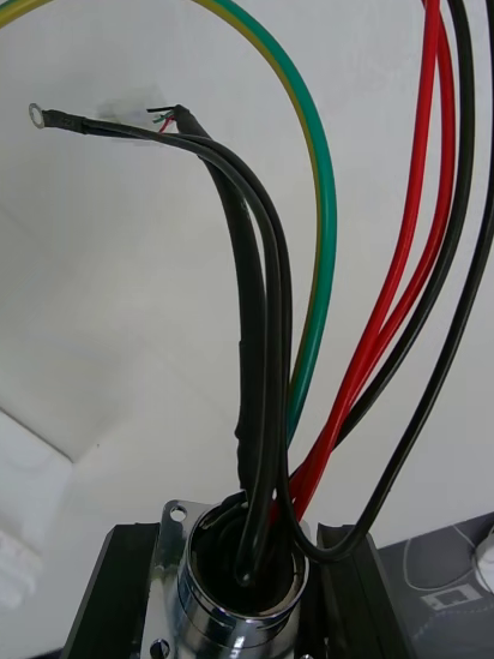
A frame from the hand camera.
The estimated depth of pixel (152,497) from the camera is 37.6 cm.
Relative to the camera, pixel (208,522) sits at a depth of 9.2 cm.
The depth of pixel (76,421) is 33.5 cm.
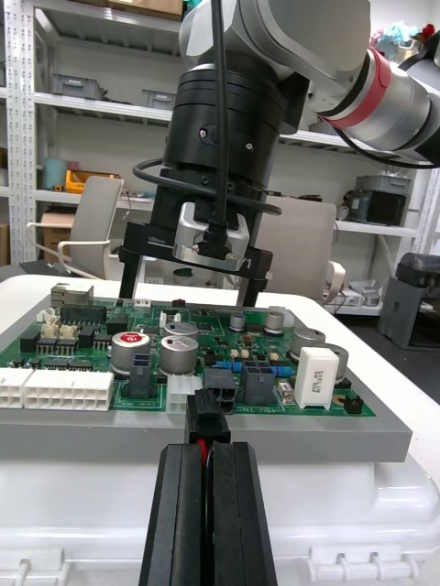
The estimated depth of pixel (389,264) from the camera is 294.6 cm.
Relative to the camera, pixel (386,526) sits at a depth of 15.9 cm.
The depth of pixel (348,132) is 33.7 cm.
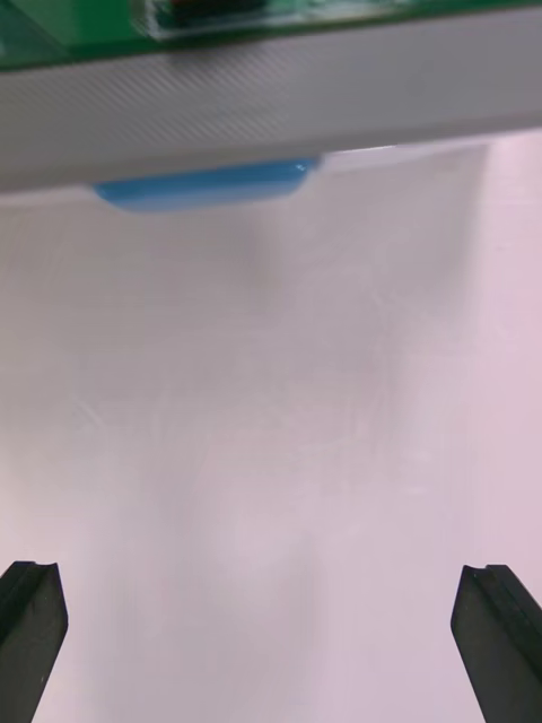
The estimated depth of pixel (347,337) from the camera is 20.8 cm.
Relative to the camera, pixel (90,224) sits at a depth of 19.4 cm.
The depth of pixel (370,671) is 25.4 cm.
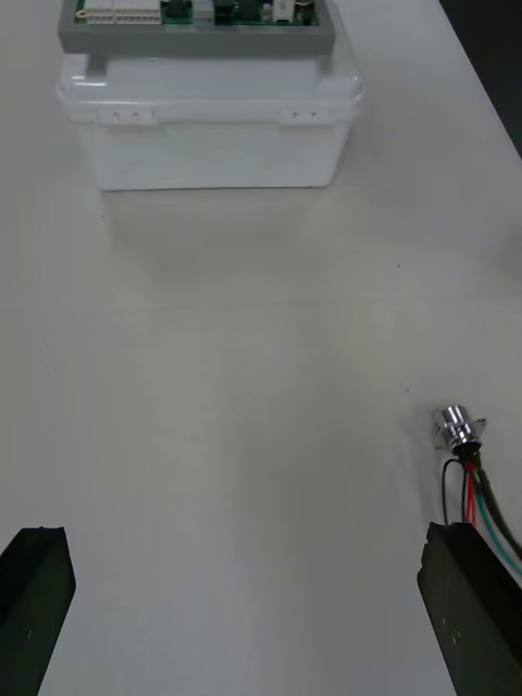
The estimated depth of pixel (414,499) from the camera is 31.1 cm.
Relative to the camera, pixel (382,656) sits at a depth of 26.5 cm.
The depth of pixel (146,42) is 29.7 cm.
